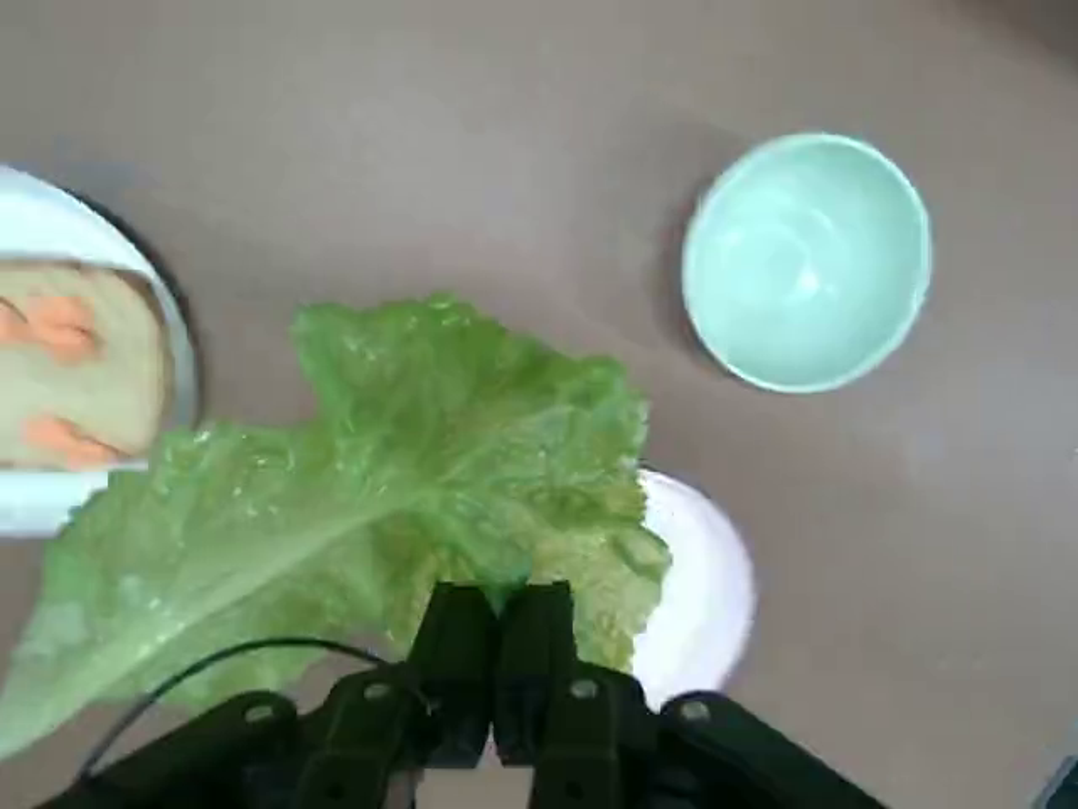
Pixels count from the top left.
### If the camera pans left, does the green bowl @ (805, 270) leave the frame earlier or later than whatever is at the centre right now?
Earlier

### Would shoving the green bowl @ (805, 270) rightward bring it closer to the middle of the picture?
No

